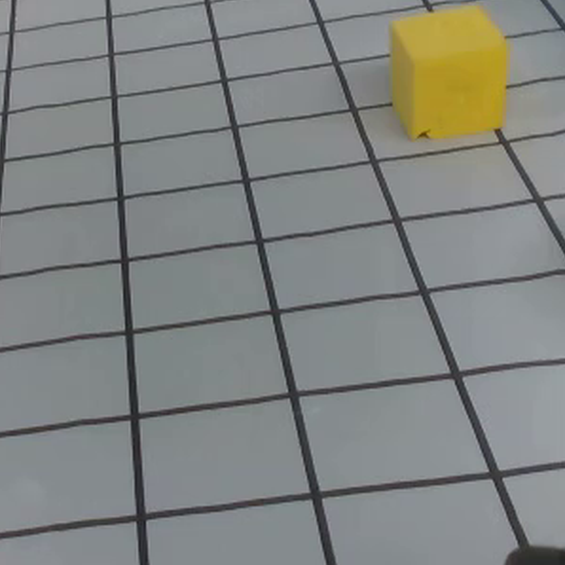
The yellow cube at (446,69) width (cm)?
About 4.4 centimetres across.
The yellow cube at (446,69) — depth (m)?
That's 0.440 metres.
